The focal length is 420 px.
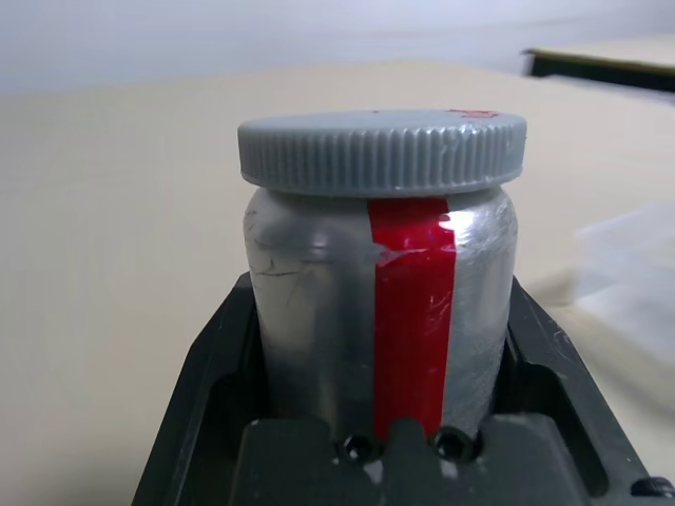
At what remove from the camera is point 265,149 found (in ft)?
0.23

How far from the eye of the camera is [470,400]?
7.8 cm

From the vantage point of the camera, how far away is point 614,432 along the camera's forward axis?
0.206 ft

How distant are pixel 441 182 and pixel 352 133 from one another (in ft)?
0.05

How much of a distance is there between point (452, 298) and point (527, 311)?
0.03 meters

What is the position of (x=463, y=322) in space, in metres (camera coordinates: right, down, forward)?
(0.022, 0.011, 0.071)

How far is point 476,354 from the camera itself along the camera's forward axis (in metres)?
0.07

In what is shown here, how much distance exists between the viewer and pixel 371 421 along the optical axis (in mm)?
77

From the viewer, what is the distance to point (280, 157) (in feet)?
0.22

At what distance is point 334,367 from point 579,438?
4.0cm

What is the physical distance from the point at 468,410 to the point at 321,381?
29 millimetres

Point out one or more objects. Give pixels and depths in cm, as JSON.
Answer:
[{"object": "grey ribbed cap", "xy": [382, 151], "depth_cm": 6.2}]

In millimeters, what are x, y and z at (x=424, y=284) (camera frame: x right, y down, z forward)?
(14, 5, 66)

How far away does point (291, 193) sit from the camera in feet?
0.23

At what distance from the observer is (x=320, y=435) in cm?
6.3
